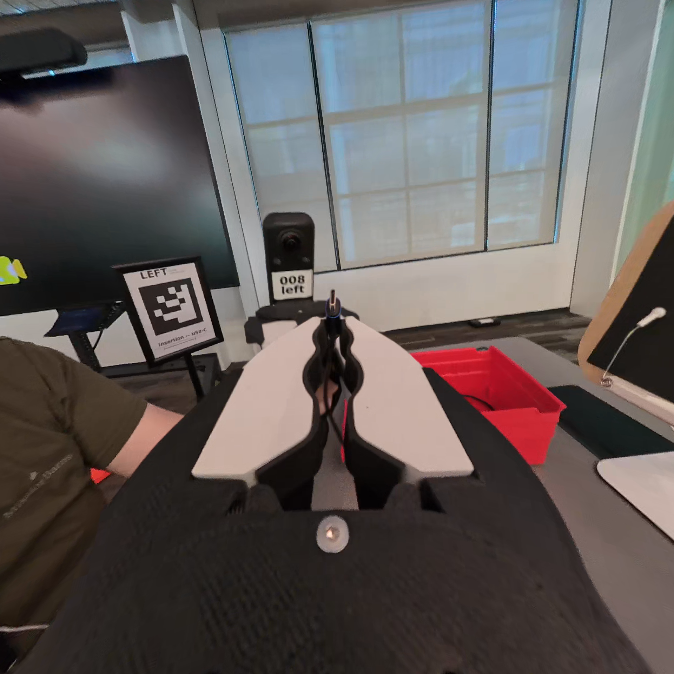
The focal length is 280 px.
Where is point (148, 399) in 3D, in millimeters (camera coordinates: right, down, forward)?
(-1572, 519, 2356)

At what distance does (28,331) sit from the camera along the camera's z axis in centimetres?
237.1

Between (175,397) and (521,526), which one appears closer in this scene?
(521,526)

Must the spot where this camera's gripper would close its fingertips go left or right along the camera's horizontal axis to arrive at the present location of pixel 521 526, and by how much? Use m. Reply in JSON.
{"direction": "right", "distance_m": 0.037}

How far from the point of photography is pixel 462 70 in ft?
8.183

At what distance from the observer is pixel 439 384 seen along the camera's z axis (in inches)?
3.51

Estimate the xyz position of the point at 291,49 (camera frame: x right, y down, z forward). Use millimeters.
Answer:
(-384, -2446, 2405)

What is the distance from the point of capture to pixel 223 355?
9.317ft

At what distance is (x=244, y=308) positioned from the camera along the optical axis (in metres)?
2.707

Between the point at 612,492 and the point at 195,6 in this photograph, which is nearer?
the point at 612,492

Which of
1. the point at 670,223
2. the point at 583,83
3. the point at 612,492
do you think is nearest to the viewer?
the point at 670,223

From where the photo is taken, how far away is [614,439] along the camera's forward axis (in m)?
0.424

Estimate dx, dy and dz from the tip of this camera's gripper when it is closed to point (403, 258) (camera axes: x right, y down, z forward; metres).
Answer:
(0.707, -0.821, 2.837)

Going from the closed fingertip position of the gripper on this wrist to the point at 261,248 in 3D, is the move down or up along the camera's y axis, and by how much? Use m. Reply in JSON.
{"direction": "up", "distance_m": 0.882}

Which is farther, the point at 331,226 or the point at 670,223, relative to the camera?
the point at 331,226

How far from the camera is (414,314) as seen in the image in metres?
3.087

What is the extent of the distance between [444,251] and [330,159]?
1.453 metres

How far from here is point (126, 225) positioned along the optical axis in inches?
53.85

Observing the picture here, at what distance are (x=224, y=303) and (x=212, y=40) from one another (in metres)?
2.144

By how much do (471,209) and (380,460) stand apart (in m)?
3.363

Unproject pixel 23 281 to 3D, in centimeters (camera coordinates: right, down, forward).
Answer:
(-159.6, -28.3, 144.0)

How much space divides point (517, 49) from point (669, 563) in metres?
3.696

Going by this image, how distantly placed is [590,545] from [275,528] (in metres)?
0.416

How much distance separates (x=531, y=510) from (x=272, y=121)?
326.8cm

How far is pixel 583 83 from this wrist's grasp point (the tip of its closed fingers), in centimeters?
385.3

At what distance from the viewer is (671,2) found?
209.7 centimetres

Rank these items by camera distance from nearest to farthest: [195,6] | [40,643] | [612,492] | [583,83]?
[40,643] < [612,492] < [195,6] < [583,83]
